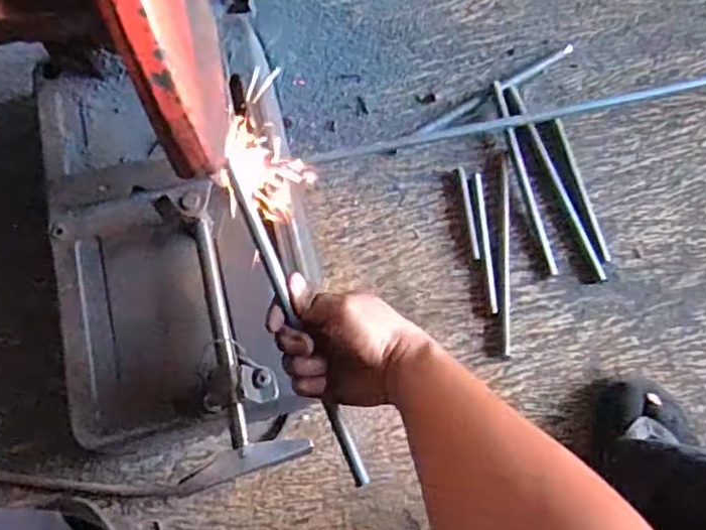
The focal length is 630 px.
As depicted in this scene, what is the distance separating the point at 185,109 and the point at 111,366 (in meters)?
0.383

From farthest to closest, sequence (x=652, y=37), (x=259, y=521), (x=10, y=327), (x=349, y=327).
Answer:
(x=652, y=37) → (x=10, y=327) → (x=259, y=521) → (x=349, y=327)

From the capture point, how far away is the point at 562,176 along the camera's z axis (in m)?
0.726

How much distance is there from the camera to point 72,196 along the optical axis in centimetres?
65.9

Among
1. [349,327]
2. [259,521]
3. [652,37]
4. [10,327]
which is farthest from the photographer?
[652,37]

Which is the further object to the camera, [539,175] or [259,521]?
[539,175]

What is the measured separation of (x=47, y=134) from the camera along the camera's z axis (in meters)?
0.693

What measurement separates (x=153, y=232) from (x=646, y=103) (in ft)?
1.934

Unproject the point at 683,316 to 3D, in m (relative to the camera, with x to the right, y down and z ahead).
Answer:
(0.362, 0.057, 0.680)

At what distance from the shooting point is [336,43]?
0.796m

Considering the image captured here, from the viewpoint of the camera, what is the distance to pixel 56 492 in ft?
2.133

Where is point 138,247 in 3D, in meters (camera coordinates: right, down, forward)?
(-0.219, -0.018, 0.648)

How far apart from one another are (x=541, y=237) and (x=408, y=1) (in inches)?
13.97

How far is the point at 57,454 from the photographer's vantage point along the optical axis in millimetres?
660

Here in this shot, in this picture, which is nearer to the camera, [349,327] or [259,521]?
[349,327]

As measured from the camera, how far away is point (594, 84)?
2.491ft

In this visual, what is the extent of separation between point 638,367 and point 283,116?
1.618 ft

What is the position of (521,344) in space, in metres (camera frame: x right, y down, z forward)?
(0.183, 0.086, 0.679)

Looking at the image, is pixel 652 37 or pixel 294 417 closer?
pixel 294 417

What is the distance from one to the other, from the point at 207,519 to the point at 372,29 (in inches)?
23.76

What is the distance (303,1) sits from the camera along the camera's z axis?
0.823 metres

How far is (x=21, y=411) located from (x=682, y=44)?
882 millimetres

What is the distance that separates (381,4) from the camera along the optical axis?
0.811 metres
